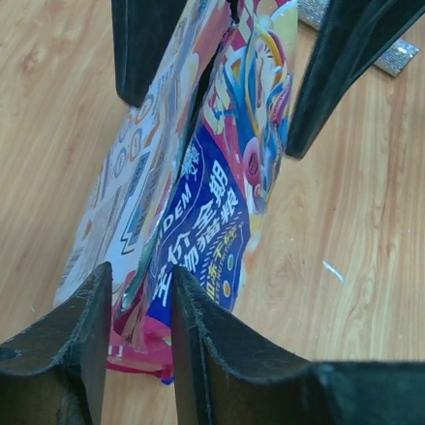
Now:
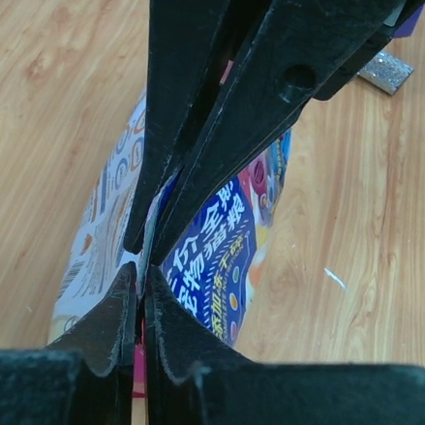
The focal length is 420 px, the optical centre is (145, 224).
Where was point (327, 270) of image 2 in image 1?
[325, 263]
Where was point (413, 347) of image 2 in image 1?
[410, 338]
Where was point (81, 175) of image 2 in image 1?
[79, 173]
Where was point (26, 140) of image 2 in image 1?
[24, 139]
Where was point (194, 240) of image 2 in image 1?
moved
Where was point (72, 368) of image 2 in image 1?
on the gripper
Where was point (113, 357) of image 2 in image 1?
on the gripper
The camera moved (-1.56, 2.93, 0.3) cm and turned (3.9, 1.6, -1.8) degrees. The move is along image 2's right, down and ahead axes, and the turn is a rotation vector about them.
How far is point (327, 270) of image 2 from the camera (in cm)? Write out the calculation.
Match in image 1: (325, 263)
Lens distortion: small
Without the rotation = (325, 263) rotated by (-3.9, -1.6, 1.8) degrees = (311, 297)
Shift in y = 297 − 270 = 27 px
Pixels from centre = 297 − 224 = 73 px
Depth = (focal length × move down − pixels from centre × move ahead) ÷ shift = (420 × 2.93 − 73 × 0.3) ÷ 27 = (1230.6 − 21.9) ÷ 27 = 1208.7 ÷ 27 = 44.8 cm
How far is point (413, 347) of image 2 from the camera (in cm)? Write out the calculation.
Match in image 1: (410, 338)
Lens distortion: too large to triangulate
Depth by eye ≈ 41.3 cm
